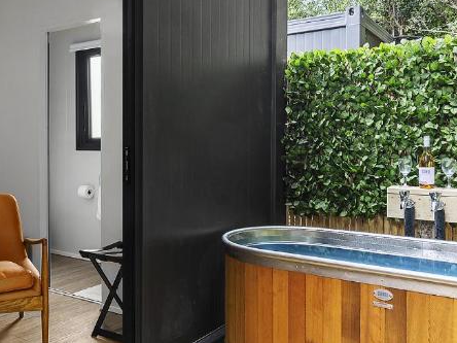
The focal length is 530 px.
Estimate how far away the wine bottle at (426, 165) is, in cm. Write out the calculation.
Opposite edges: (425, 135), (427, 188)
Physical size: about 32.7 cm
Size in pixels = sqrt((427 - 425)^2 + (188 - 135)^2) = 53 px
Distance from the camera = focal length * physical size / size in pixels = 530 * 32.7 / 53 = 327.0 cm
